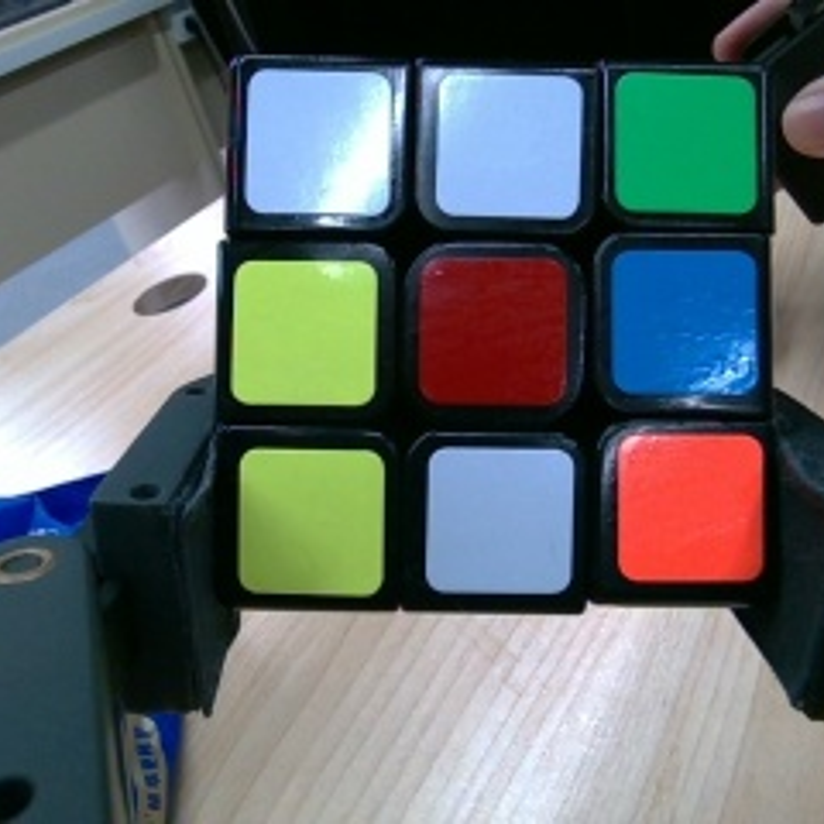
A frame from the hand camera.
| the colour puzzle cube camera range | 8 centimetres |
| the colour puzzle cube_width | 6 centimetres |
